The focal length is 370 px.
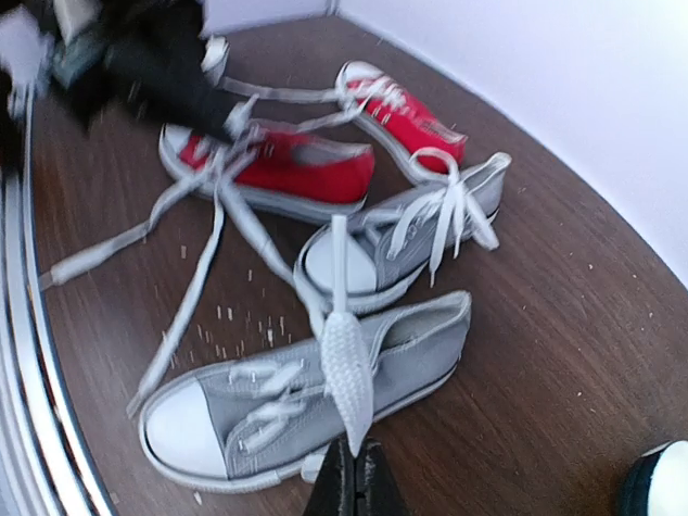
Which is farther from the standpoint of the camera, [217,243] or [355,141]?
[355,141]

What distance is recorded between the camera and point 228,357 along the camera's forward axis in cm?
27.5

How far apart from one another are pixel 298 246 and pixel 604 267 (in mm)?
362

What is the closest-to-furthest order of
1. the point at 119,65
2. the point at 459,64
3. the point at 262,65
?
the point at 119,65 < the point at 262,65 < the point at 459,64

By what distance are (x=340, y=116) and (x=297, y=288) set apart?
0.869 ft

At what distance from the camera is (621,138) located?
16.92 inches

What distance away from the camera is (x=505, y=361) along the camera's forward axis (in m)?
0.296

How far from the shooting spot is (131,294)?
0.292 metres

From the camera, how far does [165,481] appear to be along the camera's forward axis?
0.701 ft

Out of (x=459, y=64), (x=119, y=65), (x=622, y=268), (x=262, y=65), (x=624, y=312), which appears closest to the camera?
(x=119, y=65)

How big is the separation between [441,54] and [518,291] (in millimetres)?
534

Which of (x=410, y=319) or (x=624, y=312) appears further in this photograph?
(x=624, y=312)

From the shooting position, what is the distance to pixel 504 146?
47.2cm

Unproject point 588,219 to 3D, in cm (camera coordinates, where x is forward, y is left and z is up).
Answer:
(41.4, -32.6, 5.0)

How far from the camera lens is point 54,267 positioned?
11.55 inches

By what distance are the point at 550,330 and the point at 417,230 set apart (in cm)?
17.1

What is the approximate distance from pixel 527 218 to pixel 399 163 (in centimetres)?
16.6

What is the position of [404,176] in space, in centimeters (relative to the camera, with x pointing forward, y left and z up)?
(40.8, -6.8, 9.2)

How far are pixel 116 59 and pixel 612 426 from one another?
0.465 m

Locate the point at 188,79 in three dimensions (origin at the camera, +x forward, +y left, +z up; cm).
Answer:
(15.1, 7.5, 8.5)

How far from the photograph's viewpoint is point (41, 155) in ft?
1.241

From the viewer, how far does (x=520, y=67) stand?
1.707 ft

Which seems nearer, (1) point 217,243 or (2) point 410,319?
(2) point 410,319
